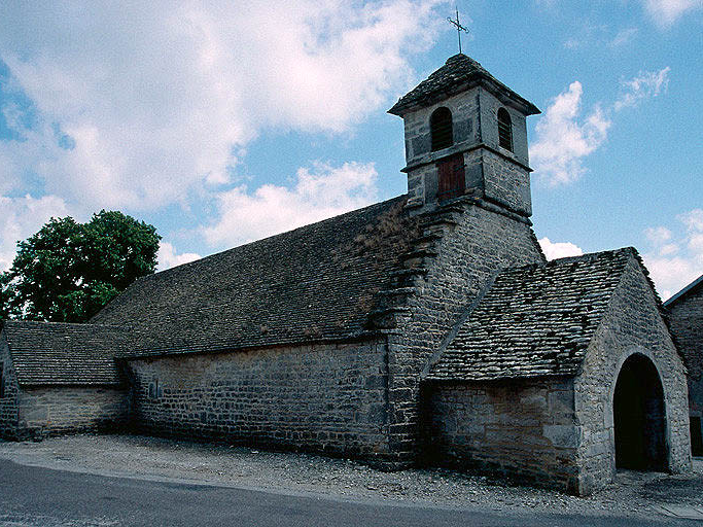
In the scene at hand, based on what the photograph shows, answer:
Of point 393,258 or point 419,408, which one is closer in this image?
point 419,408

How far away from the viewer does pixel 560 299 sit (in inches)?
509

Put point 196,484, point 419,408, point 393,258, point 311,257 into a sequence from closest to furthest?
point 196,484 < point 419,408 < point 393,258 < point 311,257

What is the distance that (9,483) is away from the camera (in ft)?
35.2

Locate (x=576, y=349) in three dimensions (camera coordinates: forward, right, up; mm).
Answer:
(10797, 4162, -1586)

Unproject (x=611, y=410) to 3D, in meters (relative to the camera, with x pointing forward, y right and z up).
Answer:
(11.75, 5.23, -2.95)

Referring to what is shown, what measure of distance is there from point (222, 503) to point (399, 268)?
23.7 feet

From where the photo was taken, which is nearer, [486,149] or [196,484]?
[196,484]

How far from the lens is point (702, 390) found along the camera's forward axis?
60.2 feet

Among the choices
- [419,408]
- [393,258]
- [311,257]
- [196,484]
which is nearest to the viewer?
[196,484]

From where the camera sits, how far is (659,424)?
13590mm

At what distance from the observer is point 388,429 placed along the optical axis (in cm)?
1218

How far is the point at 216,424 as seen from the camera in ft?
54.2

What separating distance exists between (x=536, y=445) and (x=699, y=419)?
35.0ft

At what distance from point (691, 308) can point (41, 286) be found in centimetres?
3008

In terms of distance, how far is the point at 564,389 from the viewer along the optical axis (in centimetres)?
1060

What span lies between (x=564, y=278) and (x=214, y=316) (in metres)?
10.8

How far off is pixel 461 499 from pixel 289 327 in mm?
6657

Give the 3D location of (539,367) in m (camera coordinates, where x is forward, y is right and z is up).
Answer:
(10.89, 3.51, -1.94)

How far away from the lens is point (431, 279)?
1371 cm

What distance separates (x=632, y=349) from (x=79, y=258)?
28259mm

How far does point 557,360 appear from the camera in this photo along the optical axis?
35.4 feet
